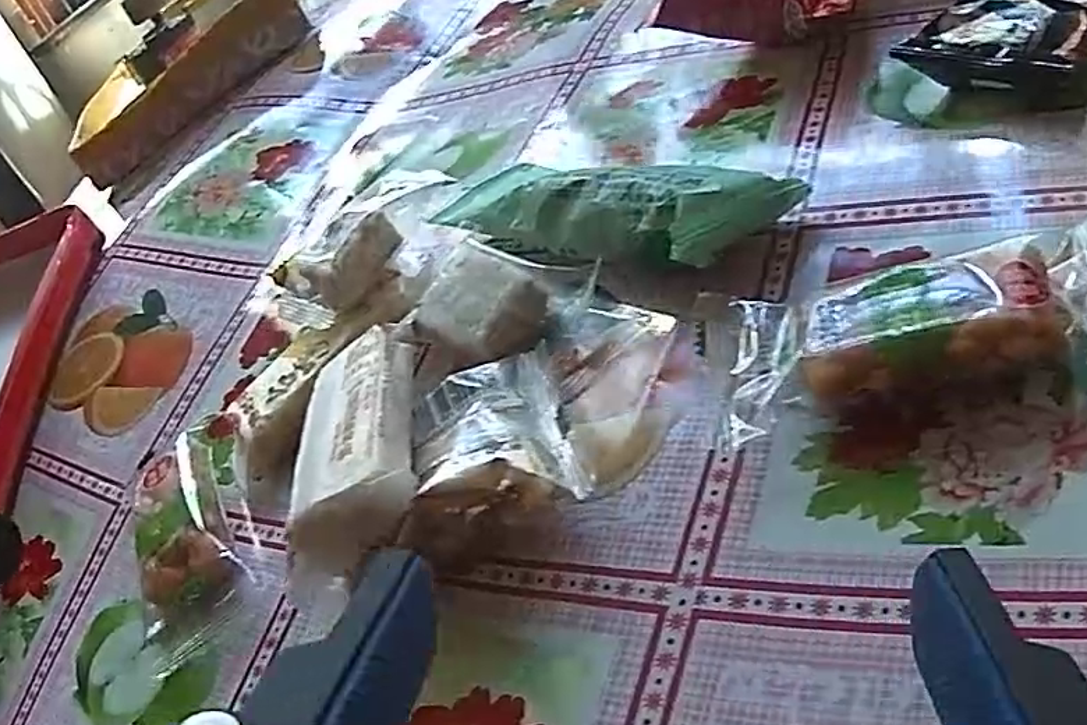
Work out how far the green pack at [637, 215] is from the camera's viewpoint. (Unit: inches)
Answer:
9.9 in
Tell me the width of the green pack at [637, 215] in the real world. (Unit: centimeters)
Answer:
3.1 cm
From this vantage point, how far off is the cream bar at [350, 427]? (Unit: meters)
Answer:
0.206 m
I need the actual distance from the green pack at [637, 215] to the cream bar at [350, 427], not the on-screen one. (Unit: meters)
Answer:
0.103 m
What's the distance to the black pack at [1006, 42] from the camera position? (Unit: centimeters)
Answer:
25.2 cm
